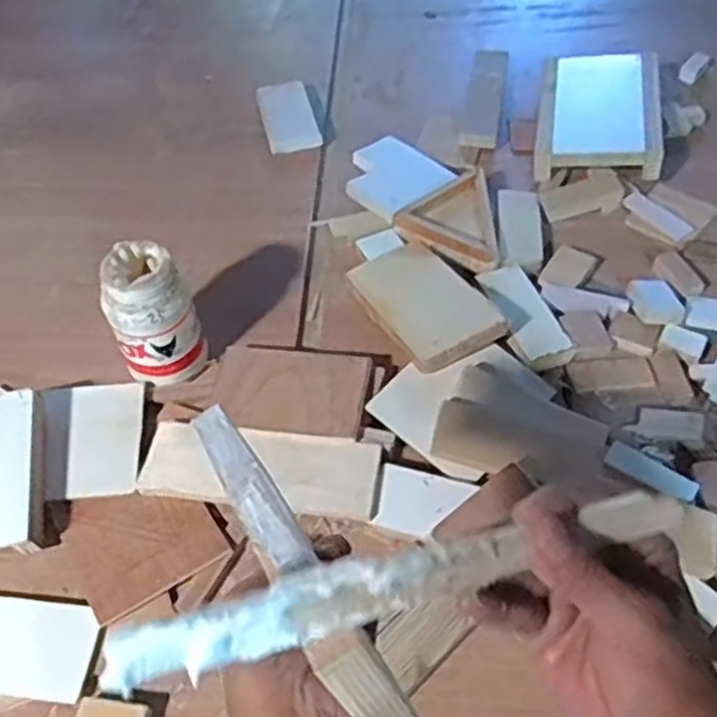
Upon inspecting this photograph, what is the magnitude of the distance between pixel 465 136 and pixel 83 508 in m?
0.618

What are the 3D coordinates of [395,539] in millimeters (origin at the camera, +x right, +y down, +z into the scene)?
(31, 152, 653)

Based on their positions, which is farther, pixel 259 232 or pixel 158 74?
pixel 158 74

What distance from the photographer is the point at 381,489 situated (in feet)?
2.188

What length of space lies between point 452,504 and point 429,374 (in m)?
0.126

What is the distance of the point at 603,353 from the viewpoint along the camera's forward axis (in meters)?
0.767

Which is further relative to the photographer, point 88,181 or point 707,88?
point 707,88

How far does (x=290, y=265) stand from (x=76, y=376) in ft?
0.825

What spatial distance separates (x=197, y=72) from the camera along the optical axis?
1.090m

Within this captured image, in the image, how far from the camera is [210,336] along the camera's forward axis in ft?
2.588

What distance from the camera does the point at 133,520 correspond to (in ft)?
2.181

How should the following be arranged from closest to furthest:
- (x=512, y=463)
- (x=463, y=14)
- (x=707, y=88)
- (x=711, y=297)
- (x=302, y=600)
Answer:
(x=302, y=600)
(x=512, y=463)
(x=711, y=297)
(x=707, y=88)
(x=463, y=14)

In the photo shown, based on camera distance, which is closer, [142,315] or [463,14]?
[142,315]

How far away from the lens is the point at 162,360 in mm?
720

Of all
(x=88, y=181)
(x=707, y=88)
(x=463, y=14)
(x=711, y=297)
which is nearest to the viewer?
(x=711, y=297)

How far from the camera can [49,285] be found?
33.53 inches

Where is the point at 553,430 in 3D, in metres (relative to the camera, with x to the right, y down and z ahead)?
(0.167, 0.062, 0.680)

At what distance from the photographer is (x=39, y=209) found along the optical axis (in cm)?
92.6

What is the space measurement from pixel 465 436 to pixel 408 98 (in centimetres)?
54.6

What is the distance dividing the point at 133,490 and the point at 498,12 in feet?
2.924

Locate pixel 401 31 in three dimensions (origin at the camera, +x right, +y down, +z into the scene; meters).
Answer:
(0.061, -0.468, 1.159)

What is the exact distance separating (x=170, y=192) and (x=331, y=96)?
270mm

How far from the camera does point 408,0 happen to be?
1.229 metres
